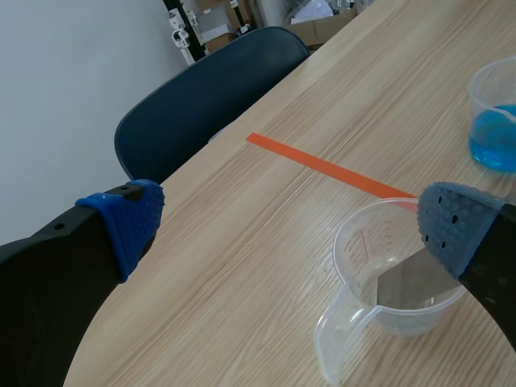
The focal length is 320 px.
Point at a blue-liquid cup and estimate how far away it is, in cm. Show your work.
Pixel: (493, 84)
Edges: (492, 63), (492, 168)
Span in the image = 168 - 63 = 105 px
Physical span ~ 10.6 cm
Distance = focal length * physical span / span in the image = 320 * 10.6 / 105 = 32.3 cm
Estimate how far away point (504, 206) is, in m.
0.078
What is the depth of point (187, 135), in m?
0.599
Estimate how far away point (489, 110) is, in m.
0.290
